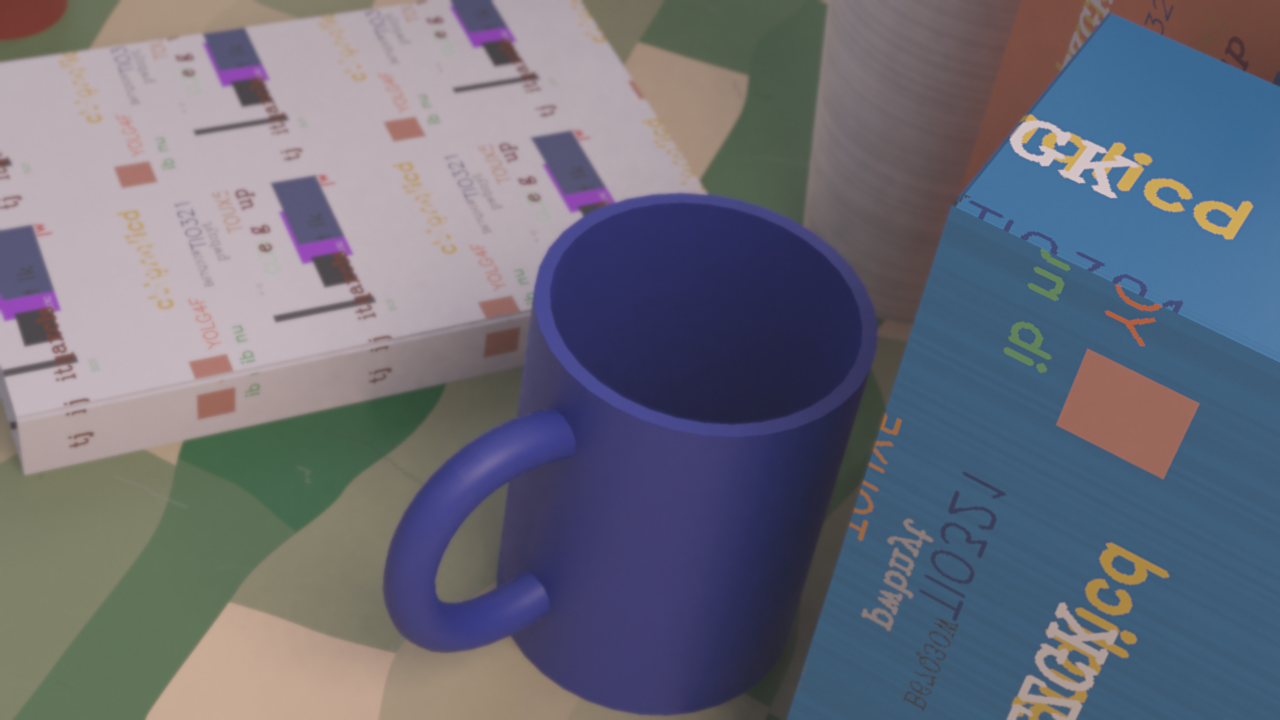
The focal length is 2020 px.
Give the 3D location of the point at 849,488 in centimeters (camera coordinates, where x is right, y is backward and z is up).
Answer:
(4.9, -47.3, -3.0)

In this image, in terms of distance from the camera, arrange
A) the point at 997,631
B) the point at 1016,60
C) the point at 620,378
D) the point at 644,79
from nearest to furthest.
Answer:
1. the point at 997,631
2. the point at 1016,60
3. the point at 620,378
4. the point at 644,79

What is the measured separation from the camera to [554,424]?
371 mm

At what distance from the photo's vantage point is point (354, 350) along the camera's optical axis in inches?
18.08

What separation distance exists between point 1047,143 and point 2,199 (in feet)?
0.907

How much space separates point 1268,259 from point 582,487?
14.2 centimetres

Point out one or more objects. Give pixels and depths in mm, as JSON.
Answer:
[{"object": "mug", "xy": [636, 496], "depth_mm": 374}]

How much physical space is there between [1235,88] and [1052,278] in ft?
0.181

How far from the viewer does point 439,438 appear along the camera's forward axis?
467 mm

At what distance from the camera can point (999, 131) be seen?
407 millimetres

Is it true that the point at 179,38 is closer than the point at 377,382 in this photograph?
No

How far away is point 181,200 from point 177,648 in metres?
0.120

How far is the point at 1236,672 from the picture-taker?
1.014 ft

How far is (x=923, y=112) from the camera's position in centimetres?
46.1

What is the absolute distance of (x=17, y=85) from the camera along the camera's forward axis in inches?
19.94

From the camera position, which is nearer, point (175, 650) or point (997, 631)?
point (997, 631)

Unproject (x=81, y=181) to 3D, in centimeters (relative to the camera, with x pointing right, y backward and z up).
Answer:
(-13.4, -48.5, 4.3)

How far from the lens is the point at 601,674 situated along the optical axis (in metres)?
0.413
